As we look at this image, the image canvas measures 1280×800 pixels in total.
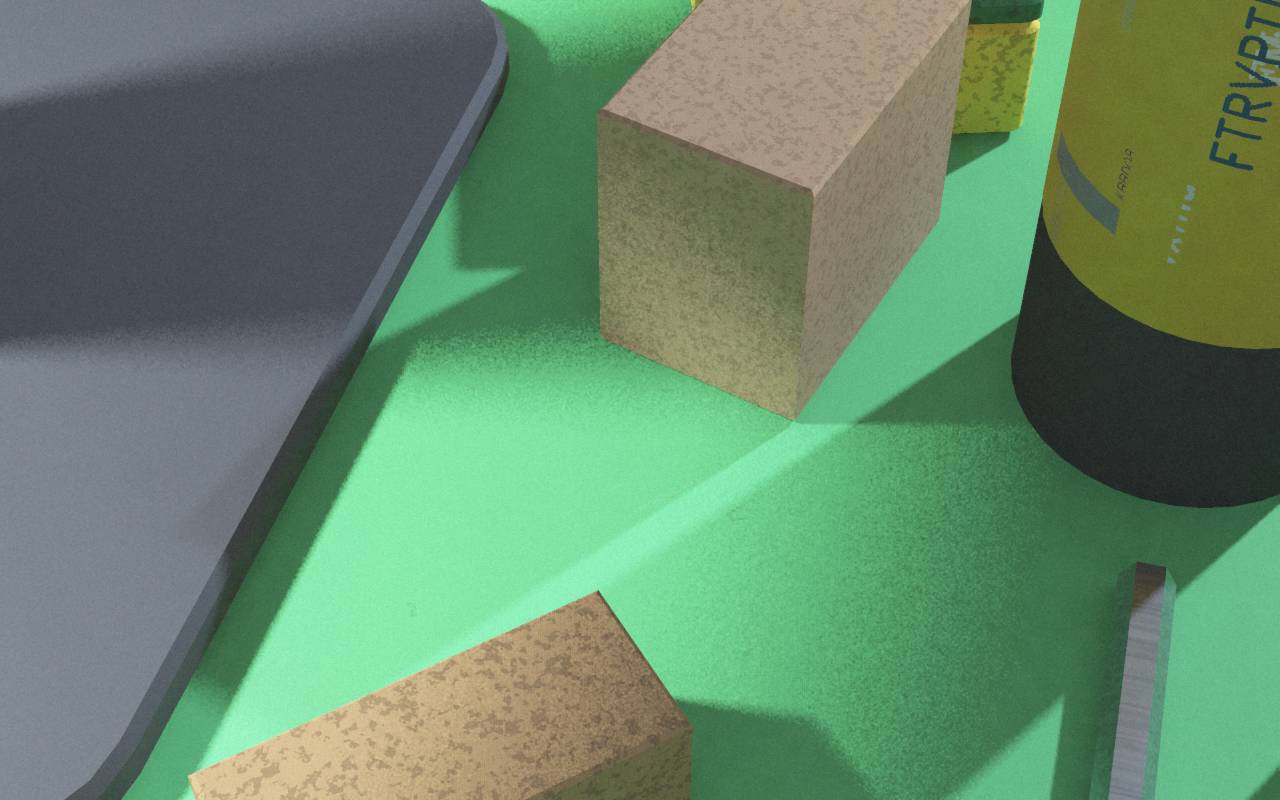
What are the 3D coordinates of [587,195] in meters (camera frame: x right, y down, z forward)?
(-0.010, -0.040, 0.411)

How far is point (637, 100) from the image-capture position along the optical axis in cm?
34.5

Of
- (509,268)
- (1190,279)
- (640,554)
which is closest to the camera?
(1190,279)

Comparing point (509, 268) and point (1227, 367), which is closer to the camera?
point (1227, 367)

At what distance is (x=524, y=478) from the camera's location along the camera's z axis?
14.27 inches

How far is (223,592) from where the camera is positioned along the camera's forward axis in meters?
0.34

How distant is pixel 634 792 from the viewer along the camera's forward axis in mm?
302

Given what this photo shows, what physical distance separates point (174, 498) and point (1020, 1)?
184 millimetres

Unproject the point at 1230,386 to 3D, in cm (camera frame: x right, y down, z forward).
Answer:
(9.5, -0.2, 33.6)

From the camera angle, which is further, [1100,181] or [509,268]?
[509,268]

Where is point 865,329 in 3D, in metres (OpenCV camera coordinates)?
(0.042, -0.013, 0.387)

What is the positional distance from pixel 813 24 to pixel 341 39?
115mm

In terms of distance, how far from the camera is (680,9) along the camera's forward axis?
451 mm

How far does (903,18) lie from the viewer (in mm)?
360

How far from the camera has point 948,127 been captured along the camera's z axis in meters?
0.39

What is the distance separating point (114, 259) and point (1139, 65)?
190mm

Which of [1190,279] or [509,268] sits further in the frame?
[509,268]

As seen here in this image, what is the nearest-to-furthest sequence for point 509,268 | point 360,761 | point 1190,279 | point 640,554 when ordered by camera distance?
point 360,761 < point 1190,279 < point 640,554 < point 509,268

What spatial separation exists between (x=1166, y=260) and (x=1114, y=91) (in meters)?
0.03

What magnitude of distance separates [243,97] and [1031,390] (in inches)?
6.56

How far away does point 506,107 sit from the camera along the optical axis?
0.43m

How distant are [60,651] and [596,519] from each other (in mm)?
91

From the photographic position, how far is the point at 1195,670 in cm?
33.6
